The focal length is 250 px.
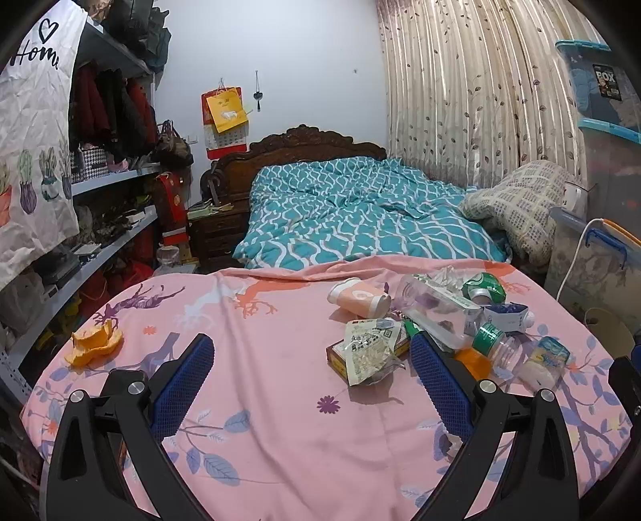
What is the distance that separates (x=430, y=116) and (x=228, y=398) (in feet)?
7.256

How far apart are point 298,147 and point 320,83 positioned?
73.3 centimetres

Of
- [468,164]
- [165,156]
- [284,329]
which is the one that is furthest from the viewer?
[165,156]

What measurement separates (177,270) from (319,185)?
125.5 cm

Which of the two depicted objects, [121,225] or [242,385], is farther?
[121,225]

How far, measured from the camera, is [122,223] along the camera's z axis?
1103 millimetres

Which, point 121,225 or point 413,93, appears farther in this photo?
point 413,93

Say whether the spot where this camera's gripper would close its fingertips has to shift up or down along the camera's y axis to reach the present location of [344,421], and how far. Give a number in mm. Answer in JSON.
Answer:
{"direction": "down", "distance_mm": 133}

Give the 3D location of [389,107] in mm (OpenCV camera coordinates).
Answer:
(759, -1659, 2045)

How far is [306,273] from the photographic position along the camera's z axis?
0.576 metres

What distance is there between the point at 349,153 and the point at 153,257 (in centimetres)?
197.8

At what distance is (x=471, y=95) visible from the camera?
110.5 cm

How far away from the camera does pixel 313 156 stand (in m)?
2.092

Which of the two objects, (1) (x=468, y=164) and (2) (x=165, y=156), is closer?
(1) (x=468, y=164)

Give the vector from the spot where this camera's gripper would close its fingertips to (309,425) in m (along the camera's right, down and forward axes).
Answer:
(-0.006, 0.137, 0.100)

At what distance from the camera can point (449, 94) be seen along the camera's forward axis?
127.9 centimetres

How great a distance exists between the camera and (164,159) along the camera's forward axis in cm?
156.2

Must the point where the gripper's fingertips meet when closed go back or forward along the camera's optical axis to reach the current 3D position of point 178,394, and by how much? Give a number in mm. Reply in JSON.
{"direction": "back", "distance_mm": 59}

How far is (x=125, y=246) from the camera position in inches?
53.45

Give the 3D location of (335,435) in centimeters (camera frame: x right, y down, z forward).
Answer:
(2.1, 17.6, 21.8)

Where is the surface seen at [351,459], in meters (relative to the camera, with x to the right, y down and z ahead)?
(0.036, 0.189, 0.188)

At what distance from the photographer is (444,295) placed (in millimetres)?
296

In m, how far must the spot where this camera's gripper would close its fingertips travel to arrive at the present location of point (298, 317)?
0.304

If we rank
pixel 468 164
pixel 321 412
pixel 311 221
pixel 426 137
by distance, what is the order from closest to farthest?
1. pixel 321 412
2. pixel 311 221
3. pixel 468 164
4. pixel 426 137

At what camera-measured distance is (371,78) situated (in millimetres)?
1931

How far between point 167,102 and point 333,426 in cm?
258.4

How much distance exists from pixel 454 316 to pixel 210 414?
0.327 metres
